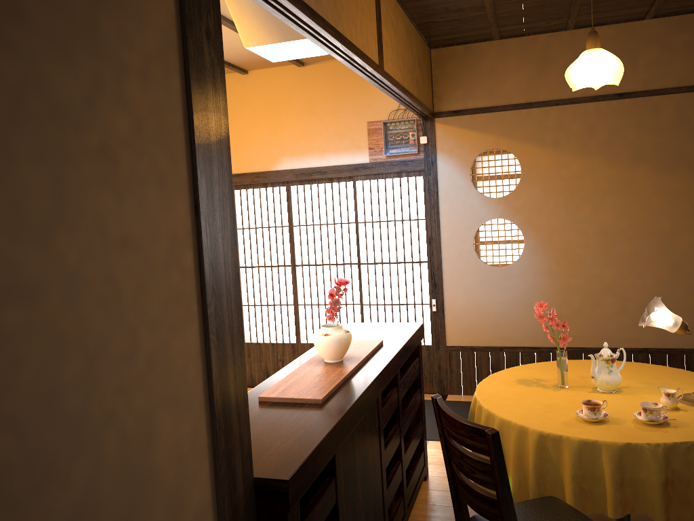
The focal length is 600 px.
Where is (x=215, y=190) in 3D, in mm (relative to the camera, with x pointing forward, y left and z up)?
(1558, 340, 135)

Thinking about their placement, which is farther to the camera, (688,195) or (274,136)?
(274,136)

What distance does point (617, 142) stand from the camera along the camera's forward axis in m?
4.81

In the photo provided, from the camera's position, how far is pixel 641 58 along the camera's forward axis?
4.71m

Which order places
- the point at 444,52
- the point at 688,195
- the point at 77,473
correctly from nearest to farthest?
the point at 77,473, the point at 688,195, the point at 444,52

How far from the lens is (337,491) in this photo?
211 cm

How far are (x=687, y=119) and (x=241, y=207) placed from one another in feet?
12.8

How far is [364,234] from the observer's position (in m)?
7.45

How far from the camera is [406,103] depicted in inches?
174

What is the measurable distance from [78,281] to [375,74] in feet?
8.31

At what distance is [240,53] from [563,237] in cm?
311

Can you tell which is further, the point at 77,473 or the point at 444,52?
the point at 444,52

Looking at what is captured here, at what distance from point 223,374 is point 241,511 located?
390 mm

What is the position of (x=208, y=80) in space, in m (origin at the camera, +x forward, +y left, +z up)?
(1.54, 0.36, 0.42)

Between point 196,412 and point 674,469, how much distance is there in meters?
2.00

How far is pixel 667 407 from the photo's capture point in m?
2.78

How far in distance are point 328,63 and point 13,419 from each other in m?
4.91

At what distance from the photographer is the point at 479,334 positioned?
17.2ft

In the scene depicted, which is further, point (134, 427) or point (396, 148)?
point (396, 148)

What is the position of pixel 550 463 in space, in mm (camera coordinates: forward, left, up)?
(2603, -883, -955)

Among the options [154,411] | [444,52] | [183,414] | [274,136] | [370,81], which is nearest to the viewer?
[154,411]

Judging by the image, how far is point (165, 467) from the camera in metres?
1.32

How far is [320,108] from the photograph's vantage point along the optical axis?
18.1 ft
